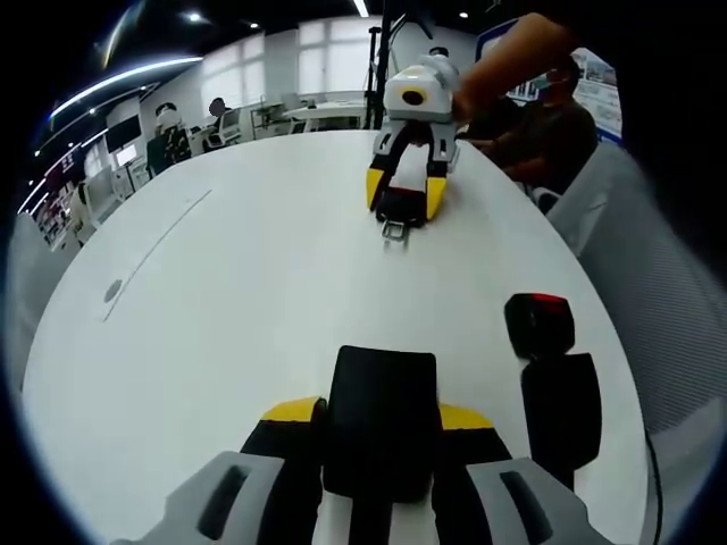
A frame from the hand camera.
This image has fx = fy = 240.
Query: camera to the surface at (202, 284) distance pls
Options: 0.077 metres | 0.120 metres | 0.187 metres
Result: 0.187 metres
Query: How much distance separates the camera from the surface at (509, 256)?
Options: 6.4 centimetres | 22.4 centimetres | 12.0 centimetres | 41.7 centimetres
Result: 22.4 centimetres
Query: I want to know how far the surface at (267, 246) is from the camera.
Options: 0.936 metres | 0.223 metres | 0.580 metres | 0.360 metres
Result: 0.223 metres
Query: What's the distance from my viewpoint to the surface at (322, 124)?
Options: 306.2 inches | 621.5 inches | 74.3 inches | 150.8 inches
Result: 74.3 inches
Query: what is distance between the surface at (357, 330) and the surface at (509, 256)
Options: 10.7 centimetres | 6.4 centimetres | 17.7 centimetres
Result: 17.7 centimetres
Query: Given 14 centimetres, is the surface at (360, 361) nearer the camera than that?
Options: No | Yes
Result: Yes
